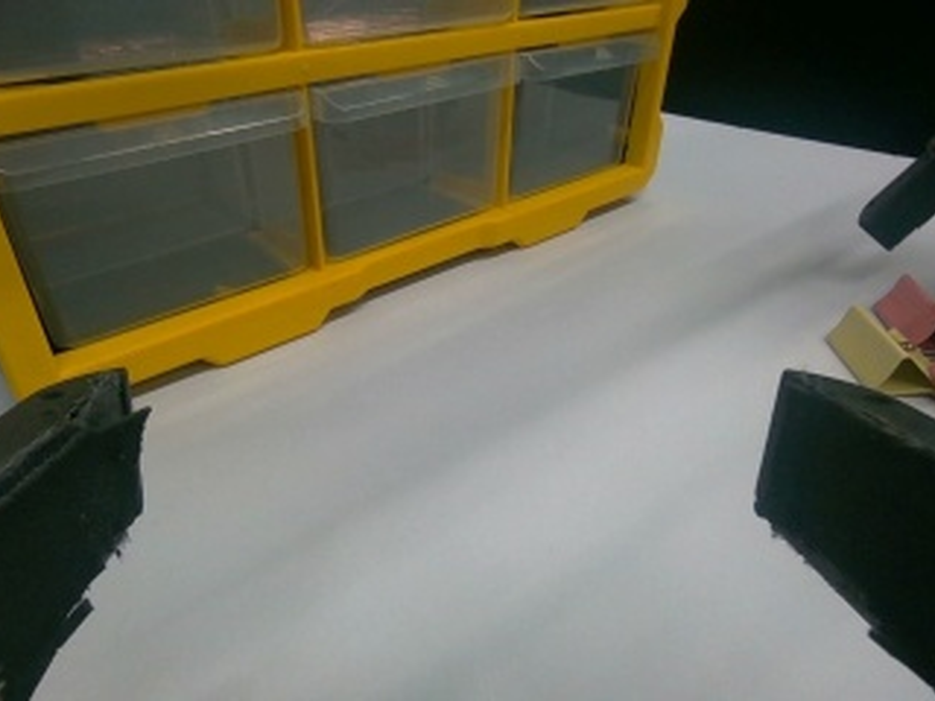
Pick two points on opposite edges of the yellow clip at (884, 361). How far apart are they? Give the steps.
Real size ≈ 4.0 cm
Edges: (841, 318), (915, 392)
Apparent size = sqrt((915 - 841)^2 + (392 - 318)^2) = 105 px
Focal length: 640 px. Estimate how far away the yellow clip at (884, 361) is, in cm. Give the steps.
Distance = focal length * real size / apparent size = 640 * 4.0 / 105 = 24.4 cm
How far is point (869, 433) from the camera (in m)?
0.07
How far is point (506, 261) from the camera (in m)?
0.36
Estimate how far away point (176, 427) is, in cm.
24.8
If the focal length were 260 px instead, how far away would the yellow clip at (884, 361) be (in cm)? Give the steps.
Distance = focal length * real size / apparent size = 260 * 4.0 / 105 = 9.9 cm
